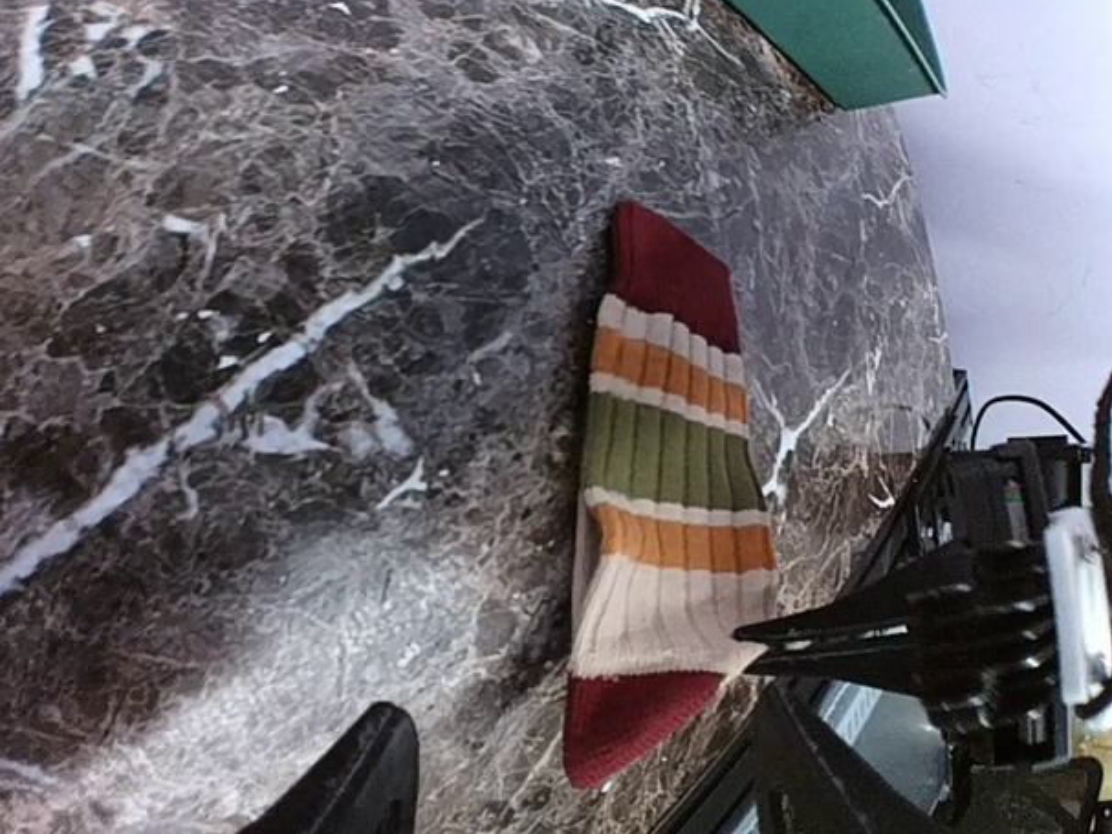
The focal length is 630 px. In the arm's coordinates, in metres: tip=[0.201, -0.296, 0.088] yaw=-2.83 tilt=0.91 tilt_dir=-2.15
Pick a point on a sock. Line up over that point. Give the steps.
Sock: at (673, 548)
Spot straight below the gripper: (362, 628)
Offset right in the image ≈ 0.095 m
Offset up in the image ≈ 0.014 m
Image right, in the arm's axes = (cos(yaw), sin(yaw)) = (cos(-2.83), sin(-2.83)) = (-0.952, -0.307)
Image up, in the arm's axes = (-sin(yaw), cos(yaw)) = (0.307, -0.952)
Move = offset right * image right + offset up * image up = 0.095 * (-0.952, -0.307) + 0.014 * (0.307, -0.952) = (-0.086, -0.042) m
New position = tip + move = (0.201, -0.296) + (-0.086, -0.042) = (0.115, -0.338) m
Distance to move = sqrt((-0.086)^2 + (-0.042)^2) = 0.096 m
Lined up before the move (within 0.02 m)? 0.096 >= 0.02, so no
